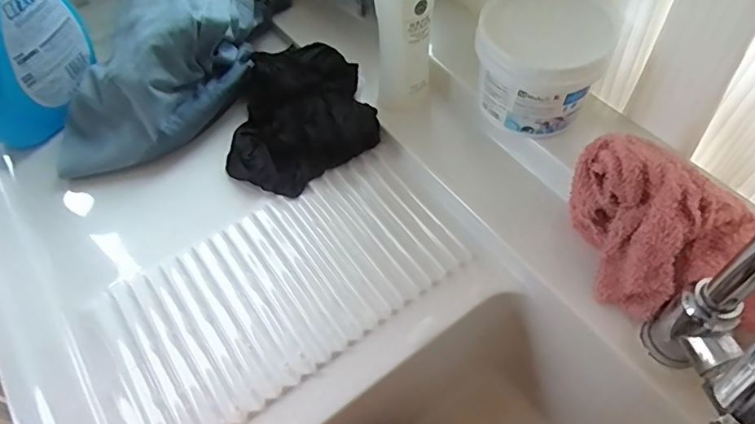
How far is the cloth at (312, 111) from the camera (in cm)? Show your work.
Endpoints: (292, 45), (292, 199)
Actual size ≈ 17.8 cm
Size in pixels = 199 - 45 = 154 px
Focal length ≈ 520 px
Depth = focal length * actual size / size in pixels = 520 * 17.8 / 154 = 60.1 cm
